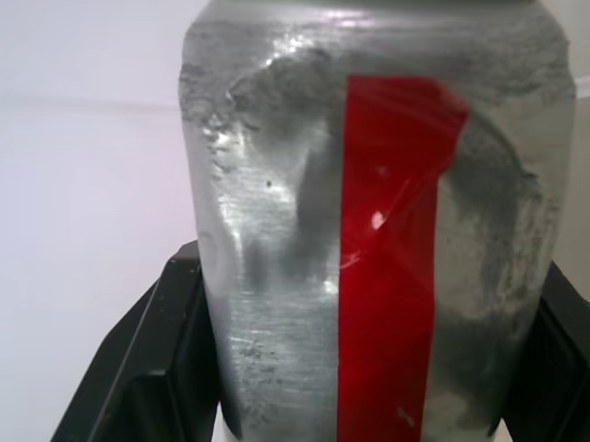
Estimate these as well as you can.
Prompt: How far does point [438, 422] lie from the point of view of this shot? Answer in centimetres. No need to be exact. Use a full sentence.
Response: In camera coordinates, point [438, 422] has a depth of 6 centimetres.

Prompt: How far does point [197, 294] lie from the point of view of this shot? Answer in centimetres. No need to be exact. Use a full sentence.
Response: In camera coordinates, point [197, 294] has a depth of 7 centimetres.

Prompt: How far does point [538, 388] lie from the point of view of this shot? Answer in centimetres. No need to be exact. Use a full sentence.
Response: In camera coordinates, point [538, 388] has a depth of 6 centimetres.

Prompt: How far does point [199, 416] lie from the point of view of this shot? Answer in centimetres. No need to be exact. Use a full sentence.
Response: In camera coordinates, point [199, 416] has a depth of 7 centimetres.

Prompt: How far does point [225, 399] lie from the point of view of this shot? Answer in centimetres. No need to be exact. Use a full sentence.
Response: In camera coordinates, point [225, 399] has a depth of 7 centimetres.

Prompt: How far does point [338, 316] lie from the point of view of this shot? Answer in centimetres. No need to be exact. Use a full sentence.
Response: In camera coordinates, point [338, 316] has a depth of 6 centimetres.

